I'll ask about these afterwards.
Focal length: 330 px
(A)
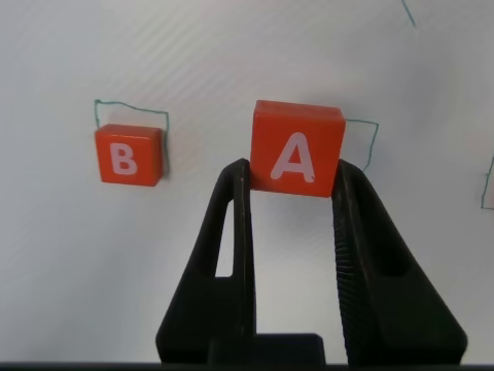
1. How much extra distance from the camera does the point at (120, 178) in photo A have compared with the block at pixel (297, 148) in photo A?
6.8 centimetres.
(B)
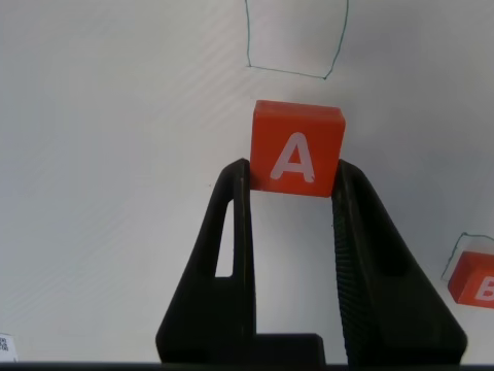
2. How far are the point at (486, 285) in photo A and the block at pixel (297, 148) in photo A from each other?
19.0 centimetres.
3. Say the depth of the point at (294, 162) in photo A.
11.6 centimetres.
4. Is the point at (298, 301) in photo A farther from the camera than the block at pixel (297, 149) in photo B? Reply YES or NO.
YES.
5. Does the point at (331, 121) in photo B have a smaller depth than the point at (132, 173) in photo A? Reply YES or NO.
YES.
